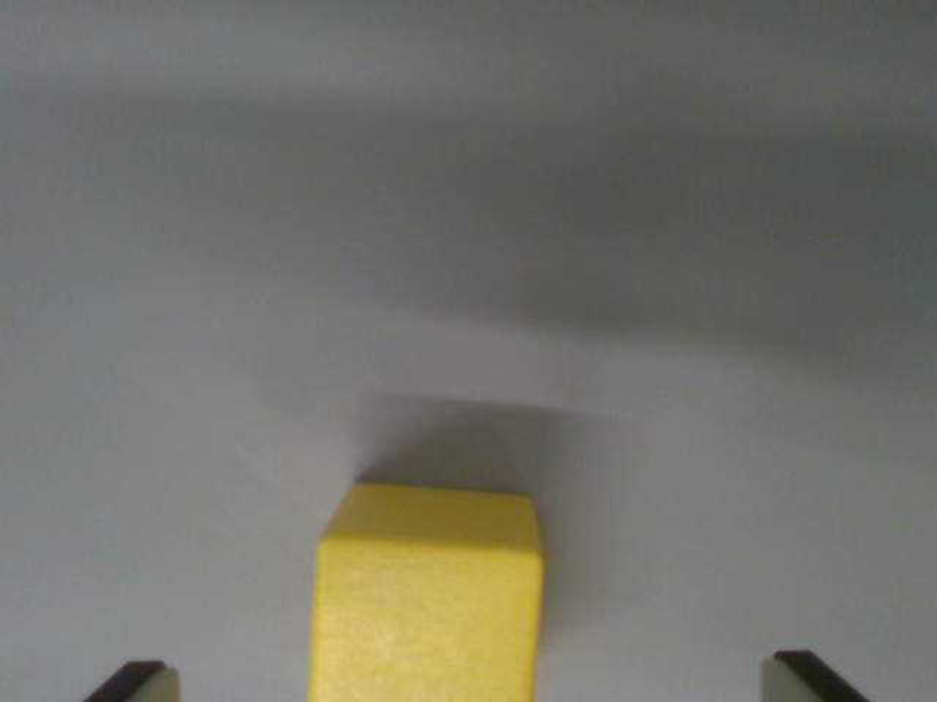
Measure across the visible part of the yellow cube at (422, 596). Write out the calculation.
Actual size ≈ 4.3 cm
Edges: (315, 591), (539, 602)
Size in pixels = √((539 − 315)² + (602 − 591)²) = 224 px
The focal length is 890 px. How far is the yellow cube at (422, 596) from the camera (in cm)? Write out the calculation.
Depth = focal length × actual size ÷ size in pixels = 890 × 4.3 ÷ 224 = 17.1 cm
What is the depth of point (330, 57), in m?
0.20
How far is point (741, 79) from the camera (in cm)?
19.9
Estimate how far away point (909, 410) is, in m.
0.21
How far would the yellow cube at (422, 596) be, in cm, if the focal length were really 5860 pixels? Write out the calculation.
Depth = focal length × actual size ÷ size in pixels = 5860 × 4.3 ÷ 224 = 112.5 cm
